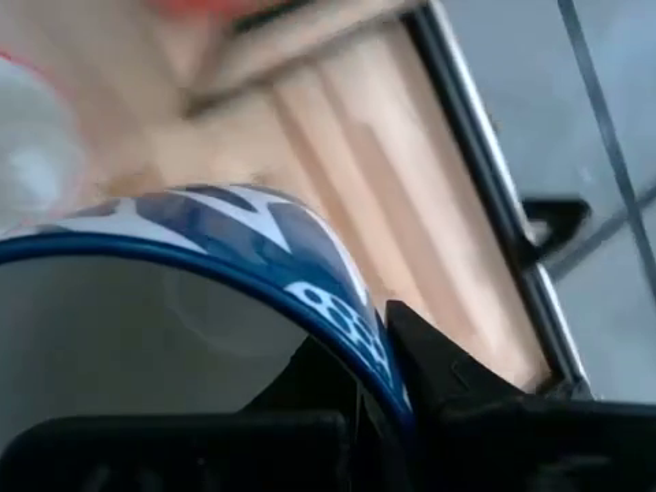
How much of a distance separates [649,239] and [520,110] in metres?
0.88

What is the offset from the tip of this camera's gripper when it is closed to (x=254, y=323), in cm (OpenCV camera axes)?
(-3.5, 0.8, 4.2)

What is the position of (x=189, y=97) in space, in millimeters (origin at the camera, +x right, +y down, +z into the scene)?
(-99, -106, 314)

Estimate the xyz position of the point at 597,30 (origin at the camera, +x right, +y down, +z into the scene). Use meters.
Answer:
(0.997, -0.796, 1.632)

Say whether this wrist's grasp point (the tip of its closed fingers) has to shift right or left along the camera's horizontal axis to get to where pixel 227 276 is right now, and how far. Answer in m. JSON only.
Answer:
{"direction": "left", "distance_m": 0.024}

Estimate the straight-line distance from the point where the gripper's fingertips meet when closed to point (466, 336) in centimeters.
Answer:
34.6

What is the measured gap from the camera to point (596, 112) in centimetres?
166.8

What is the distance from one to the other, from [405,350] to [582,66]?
76.01 inches

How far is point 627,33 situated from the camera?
1695 millimetres

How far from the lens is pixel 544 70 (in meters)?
1.56

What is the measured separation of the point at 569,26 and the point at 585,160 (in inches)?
19.08

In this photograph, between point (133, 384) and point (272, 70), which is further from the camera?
point (272, 70)

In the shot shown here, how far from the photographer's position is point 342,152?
36.4 centimetres

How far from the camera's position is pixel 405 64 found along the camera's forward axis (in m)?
0.38

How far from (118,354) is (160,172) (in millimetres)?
210

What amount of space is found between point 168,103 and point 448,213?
0.832 ft

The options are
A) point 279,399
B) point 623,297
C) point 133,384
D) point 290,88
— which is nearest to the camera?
point 279,399

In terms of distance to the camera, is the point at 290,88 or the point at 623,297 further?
the point at 623,297

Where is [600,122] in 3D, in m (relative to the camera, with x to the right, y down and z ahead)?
(1.036, -0.471, 1.682)

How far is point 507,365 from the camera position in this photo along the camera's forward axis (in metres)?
0.45

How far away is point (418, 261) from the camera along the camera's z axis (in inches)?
15.69

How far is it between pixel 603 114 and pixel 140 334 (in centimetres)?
197.2

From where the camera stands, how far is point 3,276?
8.7 cm

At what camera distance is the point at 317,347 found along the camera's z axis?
3.12 inches

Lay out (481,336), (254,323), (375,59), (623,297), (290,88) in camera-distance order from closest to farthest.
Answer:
(254,323)
(290,88)
(375,59)
(481,336)
(623,297)

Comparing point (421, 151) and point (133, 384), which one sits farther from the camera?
point (421, 151)

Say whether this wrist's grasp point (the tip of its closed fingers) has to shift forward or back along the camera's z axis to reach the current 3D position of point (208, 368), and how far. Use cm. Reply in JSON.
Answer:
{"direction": "forward", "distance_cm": 3.4}
